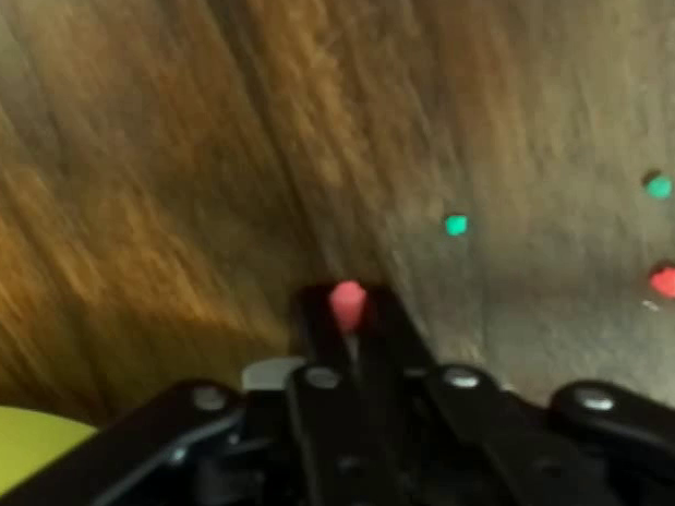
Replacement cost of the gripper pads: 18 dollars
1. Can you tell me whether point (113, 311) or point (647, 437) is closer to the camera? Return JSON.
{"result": "point (647, 437)"}
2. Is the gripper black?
Yes, the gripper is black.
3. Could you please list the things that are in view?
In view are a wooden surface, a black gripper, small green and reddish-pink pieces, and part of a yellow-green object with a curved edge.
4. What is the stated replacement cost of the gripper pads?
18 dollars
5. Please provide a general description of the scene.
The photograph shows a brown wooden surface with a few small green and reddish-pink pieces on it. A black mechanical gripper extends from the bottom edge, with a pinkish piece at its tip. Part of a yellow-green object with a curved edge is visible in the lower left corner.
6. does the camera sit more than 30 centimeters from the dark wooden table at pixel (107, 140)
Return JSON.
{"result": false}
